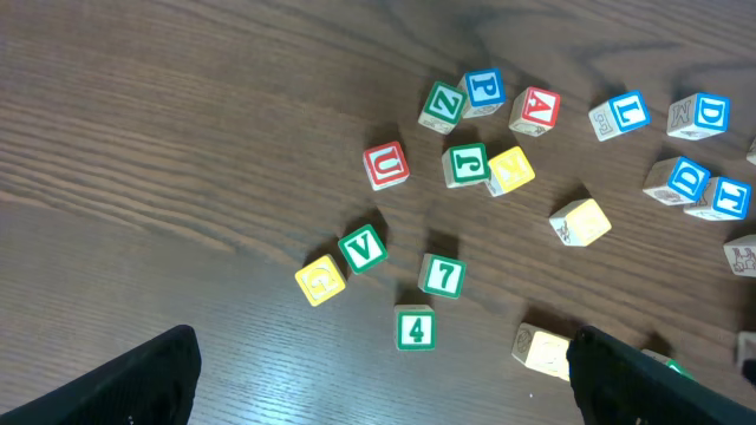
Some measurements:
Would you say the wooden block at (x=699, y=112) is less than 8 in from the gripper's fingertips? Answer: no
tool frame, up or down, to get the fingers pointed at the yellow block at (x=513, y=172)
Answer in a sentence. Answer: Move the gripper down.
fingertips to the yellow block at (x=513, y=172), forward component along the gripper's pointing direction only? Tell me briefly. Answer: 8.9 in.
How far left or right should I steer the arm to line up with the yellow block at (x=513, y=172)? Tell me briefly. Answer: 4.3 in to the right.
